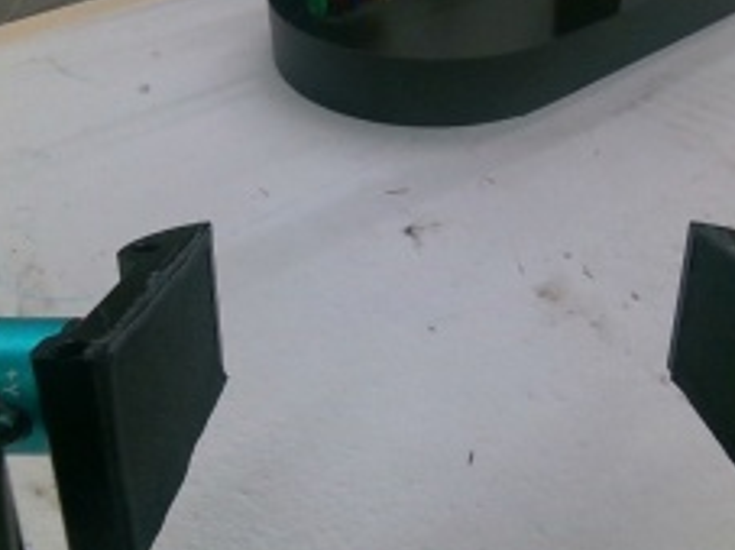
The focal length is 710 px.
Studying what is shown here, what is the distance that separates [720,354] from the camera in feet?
0.306

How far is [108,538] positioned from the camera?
0.244 ft

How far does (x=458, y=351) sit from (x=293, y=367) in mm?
47

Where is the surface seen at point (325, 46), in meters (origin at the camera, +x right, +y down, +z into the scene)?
(-0.017, -0.091, 0.277)

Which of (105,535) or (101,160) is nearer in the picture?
(105,535)

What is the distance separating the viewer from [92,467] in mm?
72

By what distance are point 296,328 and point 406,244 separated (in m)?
0.050

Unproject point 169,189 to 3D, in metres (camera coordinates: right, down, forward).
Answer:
(-0.073, -0.032, 0.260)

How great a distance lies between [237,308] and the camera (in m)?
0.214

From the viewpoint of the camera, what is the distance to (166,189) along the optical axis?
26.0 centimetres

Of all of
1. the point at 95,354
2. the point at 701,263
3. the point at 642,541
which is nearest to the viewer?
the point at 95,354

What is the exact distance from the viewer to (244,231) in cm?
24.1

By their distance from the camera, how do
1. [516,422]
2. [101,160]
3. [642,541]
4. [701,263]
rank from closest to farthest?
[701,263] → [642,541] → [516,422] → [101,160]

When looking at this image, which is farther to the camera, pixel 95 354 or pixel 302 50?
pixel 302 50

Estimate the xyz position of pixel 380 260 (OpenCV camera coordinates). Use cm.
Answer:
(0.4, -0.5, 22.8)

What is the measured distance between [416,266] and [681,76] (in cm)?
17.4

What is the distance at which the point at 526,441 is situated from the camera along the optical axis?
177mm

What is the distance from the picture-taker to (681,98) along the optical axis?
11.61 inches

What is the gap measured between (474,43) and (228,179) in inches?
5.76

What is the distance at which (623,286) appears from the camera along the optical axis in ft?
0.708

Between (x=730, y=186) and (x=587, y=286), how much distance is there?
8.0 cm

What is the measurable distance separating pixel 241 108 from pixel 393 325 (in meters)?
0.141

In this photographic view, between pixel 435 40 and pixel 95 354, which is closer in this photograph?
pixel 95 354
